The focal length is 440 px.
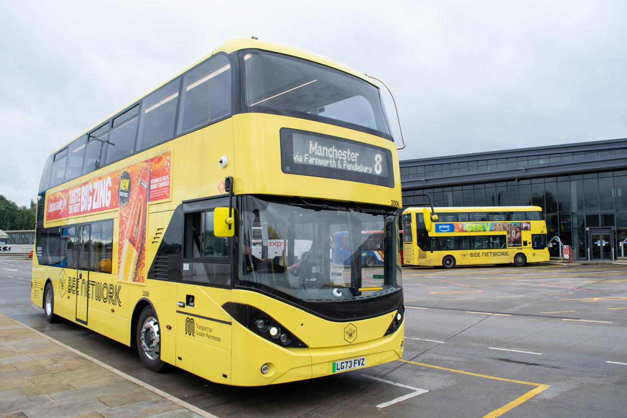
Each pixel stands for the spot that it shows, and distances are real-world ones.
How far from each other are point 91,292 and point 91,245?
96 centimetres

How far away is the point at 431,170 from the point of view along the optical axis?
52.5 m

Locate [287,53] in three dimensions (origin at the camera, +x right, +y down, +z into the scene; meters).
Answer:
(-0.35, -2.06, 5.90)

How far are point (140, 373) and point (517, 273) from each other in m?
25.6

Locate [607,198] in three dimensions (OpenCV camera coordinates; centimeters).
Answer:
(2555, -92, 3859)

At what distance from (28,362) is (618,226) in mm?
43474

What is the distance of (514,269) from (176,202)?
1202 inches

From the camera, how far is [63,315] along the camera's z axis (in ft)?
34.4

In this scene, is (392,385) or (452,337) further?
(452,337)

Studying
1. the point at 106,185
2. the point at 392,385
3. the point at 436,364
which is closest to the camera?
the point at 392,385

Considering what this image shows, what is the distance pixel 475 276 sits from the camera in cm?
2608

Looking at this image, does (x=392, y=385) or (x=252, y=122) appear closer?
(x=252, y=122)

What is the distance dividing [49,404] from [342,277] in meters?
3.78

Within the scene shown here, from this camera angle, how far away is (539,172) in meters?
40.6

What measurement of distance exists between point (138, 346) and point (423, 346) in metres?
5.19

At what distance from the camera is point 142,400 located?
17.5 ft

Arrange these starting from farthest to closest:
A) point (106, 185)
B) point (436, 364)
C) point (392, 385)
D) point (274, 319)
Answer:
point (106, 185), point (436, 364), point (392, 385), point (274, 319)

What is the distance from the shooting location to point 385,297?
591 cm

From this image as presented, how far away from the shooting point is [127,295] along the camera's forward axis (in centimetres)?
753

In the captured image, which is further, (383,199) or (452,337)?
(452,337)

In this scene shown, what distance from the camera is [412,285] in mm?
20922

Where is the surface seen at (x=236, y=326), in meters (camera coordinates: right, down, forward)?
(-0.86, 1.31, 4.98)

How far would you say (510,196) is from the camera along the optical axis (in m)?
43.2
